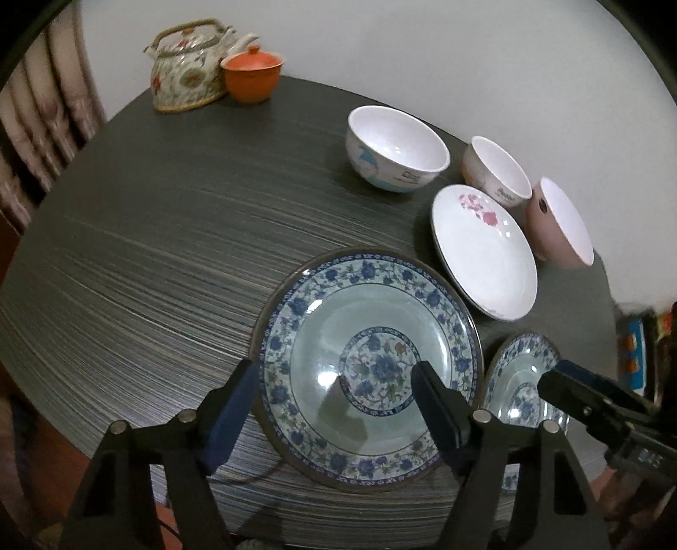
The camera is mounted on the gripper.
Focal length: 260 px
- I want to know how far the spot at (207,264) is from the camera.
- Looks like 19.5cm.
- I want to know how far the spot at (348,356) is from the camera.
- Looks like 19.4cm.
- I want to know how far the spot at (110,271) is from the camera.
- Looks like 16.9cm.
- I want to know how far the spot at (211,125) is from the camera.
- Looks like 25.1cm.
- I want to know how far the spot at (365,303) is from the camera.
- Looks like 21.0cm.
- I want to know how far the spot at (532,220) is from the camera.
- Looks like 27.8cm.
